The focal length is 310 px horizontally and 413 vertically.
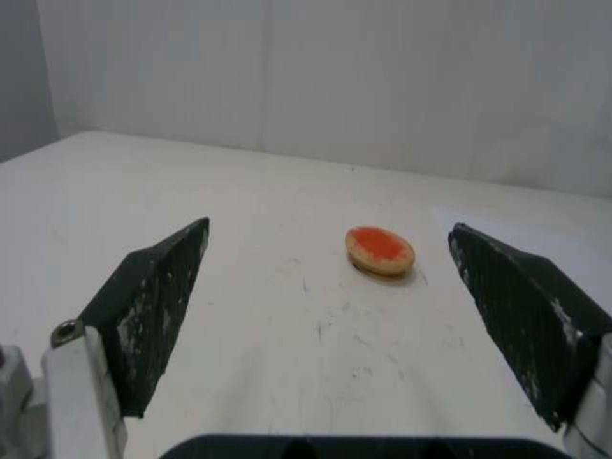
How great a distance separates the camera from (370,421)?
21.4cm

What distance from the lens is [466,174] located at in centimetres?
64.9

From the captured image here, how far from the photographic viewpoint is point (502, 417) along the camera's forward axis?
22.4cm
